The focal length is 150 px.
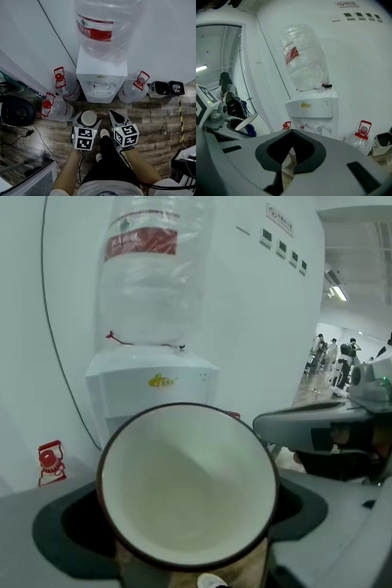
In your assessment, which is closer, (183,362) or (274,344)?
(183,362)

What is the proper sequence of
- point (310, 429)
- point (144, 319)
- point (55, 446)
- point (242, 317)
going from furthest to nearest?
point (242, 317), point (55, 446), point (144, 319), point (310, 429)

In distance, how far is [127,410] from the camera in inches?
11.00

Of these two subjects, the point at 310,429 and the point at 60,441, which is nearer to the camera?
the point at 310,429

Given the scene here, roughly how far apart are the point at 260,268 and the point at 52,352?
3.068 ft

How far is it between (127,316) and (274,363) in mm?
945

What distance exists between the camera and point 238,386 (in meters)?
0.832

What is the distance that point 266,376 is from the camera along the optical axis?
93.3 cm

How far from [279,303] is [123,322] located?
0.861m

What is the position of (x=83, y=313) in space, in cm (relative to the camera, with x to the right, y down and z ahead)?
(-32.9, -23.9, 33.9)

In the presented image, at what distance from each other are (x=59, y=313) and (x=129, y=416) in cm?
38.3

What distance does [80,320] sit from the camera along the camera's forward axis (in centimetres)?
34.4

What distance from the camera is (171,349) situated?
0.365 m

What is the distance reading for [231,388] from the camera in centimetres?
81.2

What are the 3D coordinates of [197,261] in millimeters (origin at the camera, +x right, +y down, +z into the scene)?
(8, -284, 263)

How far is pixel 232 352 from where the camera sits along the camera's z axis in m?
0.712

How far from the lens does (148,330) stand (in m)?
0.288

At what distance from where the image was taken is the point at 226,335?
65.2 cm

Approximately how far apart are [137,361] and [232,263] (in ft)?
1.980

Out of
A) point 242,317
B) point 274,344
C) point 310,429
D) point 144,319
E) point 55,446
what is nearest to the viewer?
point 310,429

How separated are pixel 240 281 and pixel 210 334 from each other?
28.9cm

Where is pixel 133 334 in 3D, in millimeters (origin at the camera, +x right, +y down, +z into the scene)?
(-134, -126, 292)

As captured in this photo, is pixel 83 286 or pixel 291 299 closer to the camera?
pixel 83 286
